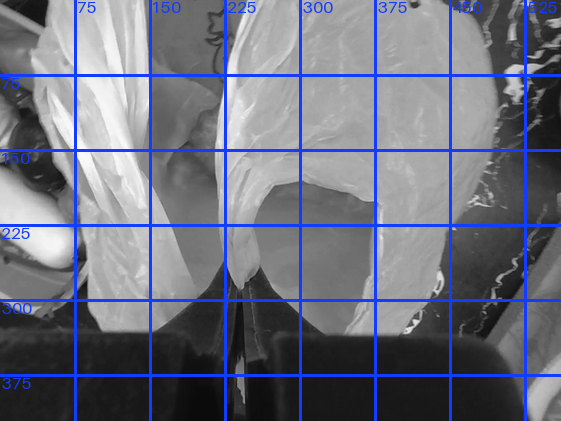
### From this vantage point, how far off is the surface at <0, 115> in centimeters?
40.8 centimetres

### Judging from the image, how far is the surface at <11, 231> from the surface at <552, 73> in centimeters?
59.5 centimetres

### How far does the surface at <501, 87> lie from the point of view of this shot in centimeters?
41.1 centimetres

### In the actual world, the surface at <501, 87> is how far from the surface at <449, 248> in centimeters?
17.1 centimetres

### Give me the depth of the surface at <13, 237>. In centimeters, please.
41.6 centimetres

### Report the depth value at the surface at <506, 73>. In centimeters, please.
41.0 centimetres

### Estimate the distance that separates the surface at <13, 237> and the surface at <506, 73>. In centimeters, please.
55.8 centimetres

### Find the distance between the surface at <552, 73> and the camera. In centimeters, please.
40.5 centimetres

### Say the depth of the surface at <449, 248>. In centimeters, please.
42.3 centimetres

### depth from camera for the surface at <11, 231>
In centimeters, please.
41.3 centimetres

